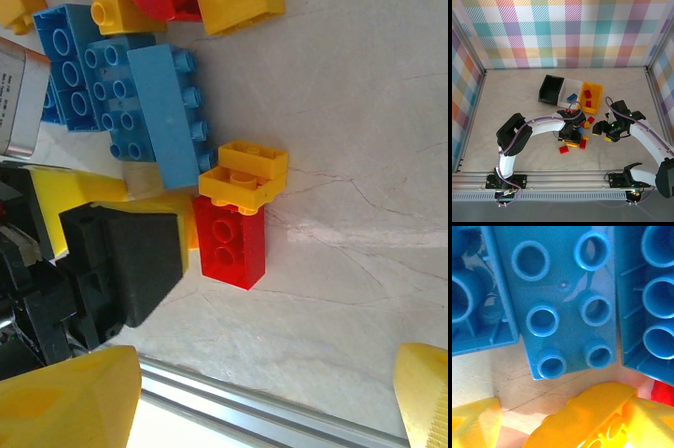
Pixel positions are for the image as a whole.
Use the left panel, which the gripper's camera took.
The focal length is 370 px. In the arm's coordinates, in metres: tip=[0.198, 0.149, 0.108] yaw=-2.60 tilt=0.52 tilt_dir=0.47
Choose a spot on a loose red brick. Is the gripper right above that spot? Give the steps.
Loose red brick: at (231, 243)
Going straight down, the gripper lands at: (369, 222)
Offset right in the picture ~ -0.065 m
Offset up in the picture ~ -0.017 m
Picture right, in the arm's axes = (cos(yaw), sin(yaw)) = (cos(-2.60), sin(-2.60)) = (-0.857, -0.516)
Picture up, in the arm's axes = (-sin(yaw), cos(yaw)) = (0.516, -0.857)
Move = offset right * picture right + offset up * picture up = -0.065 * (-0.857, -0.516) + (-0.017) * (0.516, -0.857) = (0.047, 0.048) m
New position = tip + move = (0.198, 0.149) + (0.047, 0.048) = (0.245, 0.197) m
Length of the move = sqrt(0.047**2 + 0.048**2) = 0.067 m
Lined up (within 0.02 m)? 0.067 >= 0.02, so no
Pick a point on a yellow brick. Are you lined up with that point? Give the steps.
Yellow brick: at (246, 173)
Going straight down, the gripper lands at: (369, 222)
Offset right in the picture ~ -0.057 m
Offset up in the picture ~ 0.020 m
Picture right, in the arm's axes = (cos(yaw), sin(yaw)) = (cos(-2.60), sin(-2.60)) = (-0.857, -0.516)
Picture up, in the arm's axes = (-sin(yaw), cos(yaw)) = (0.516, -0.857)
Move = offset right * picture right + offset up * picture up = -0.057 * (-0.857, -0.516) + 0.020 * (0.516, -0.857) = (0.059, 0.012) m
New position = tip + move = (0.198, 0.149) + (0.059, 0.012) = (0.257, 0.161) m
Length of the move = sqrt(0.059**2 + 0.012**2) = 0.060 m
Lined up (within 0.02 m)? 0.060 >= 0.02, so no
